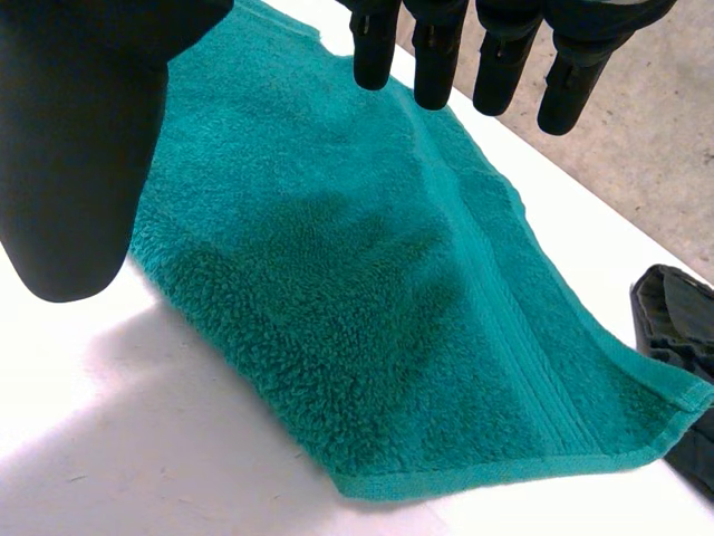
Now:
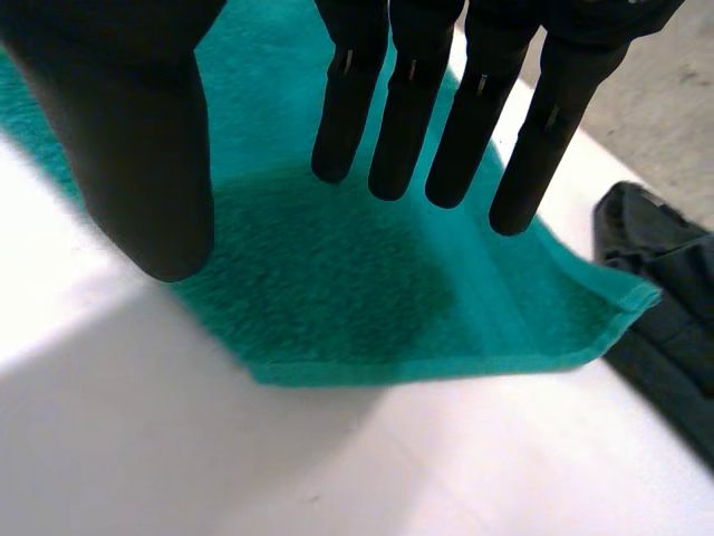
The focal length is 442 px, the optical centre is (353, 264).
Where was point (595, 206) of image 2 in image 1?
[632, 286]
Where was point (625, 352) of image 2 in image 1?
[687, 453]
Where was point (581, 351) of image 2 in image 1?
[641, 450]
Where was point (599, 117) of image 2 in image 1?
[624, 194]
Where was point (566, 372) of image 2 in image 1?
[627, 473]
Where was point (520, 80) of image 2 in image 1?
[546, 159]
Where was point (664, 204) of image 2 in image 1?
[702, 285]
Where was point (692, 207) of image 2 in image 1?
out of view
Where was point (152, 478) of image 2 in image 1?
out of view
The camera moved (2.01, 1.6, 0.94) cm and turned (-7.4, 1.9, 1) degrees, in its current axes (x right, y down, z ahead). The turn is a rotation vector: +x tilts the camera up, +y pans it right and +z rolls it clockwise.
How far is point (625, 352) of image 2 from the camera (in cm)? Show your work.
Match in image 1: (687, 453)
Lens distortion: small
Corrected for the turn = (687, 453) rotated by (7.4, -1.9, -1) degrees = (653, 380)
Disparity in x = 653 - 625 = 28 px
Pixels from centre = 653 - 353 = 300 px
Depth = (focal length × move right - pixels from centre × move ahead) / disparity = (442 × 2.01 - 300 × 0.94) / 28 = (888.42 - 282) / 28 = 606.42 / 28 = 21.7 cm
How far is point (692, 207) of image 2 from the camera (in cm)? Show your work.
Match in image 1: out of view, so can't triangulate
Depth by eye ≈ 55.4 cm
